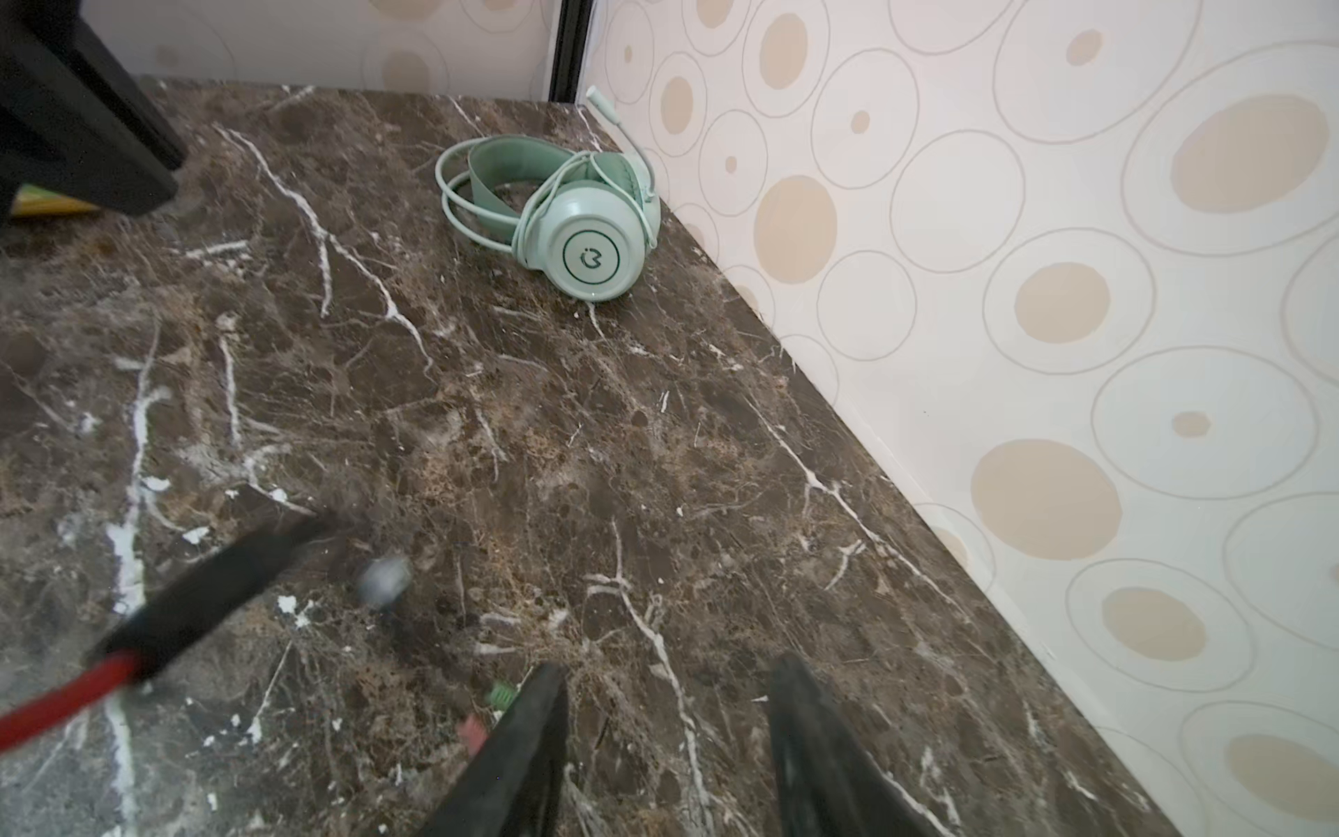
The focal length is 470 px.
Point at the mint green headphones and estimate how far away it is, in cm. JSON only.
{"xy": [583, 234], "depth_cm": 41.2}
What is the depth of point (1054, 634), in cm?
42.7
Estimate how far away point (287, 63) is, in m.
0.529
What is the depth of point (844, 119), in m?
0.443
